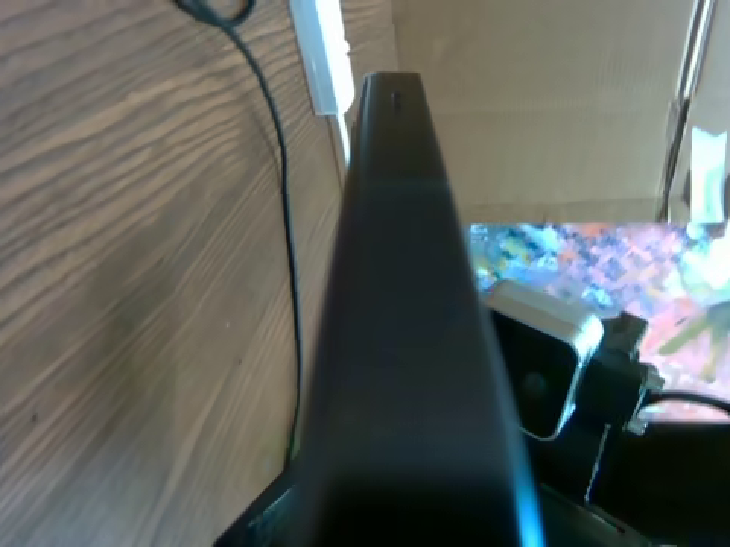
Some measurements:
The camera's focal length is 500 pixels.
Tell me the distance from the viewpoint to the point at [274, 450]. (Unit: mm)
369 millimeters or so.
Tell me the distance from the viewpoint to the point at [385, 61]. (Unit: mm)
686 millimeters or so.
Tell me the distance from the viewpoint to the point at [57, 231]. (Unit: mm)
197 millimeters or so.
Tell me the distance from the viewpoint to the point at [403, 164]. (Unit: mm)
77 millimeters or so.
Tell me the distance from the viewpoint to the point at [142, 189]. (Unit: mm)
241 millimeters or so.
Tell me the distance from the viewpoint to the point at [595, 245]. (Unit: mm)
899 millimeters or so.
